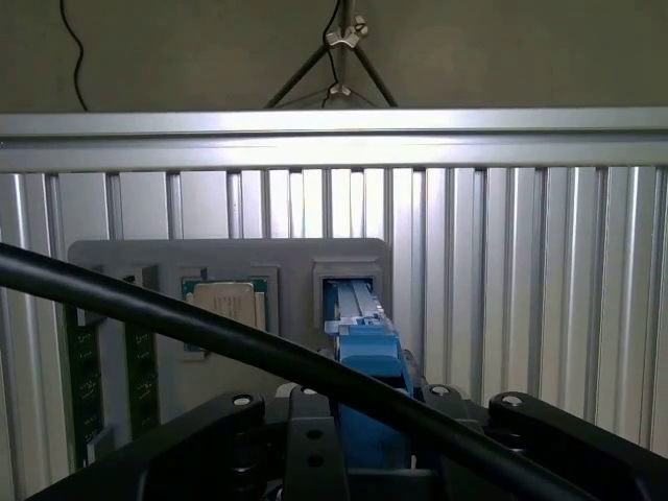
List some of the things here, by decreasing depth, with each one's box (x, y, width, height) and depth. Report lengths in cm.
- metal tripod: [264, 0, 134, 109], 70.5 cm
- gray plastic board: [69, 239, 322, 184], 26.3 cm

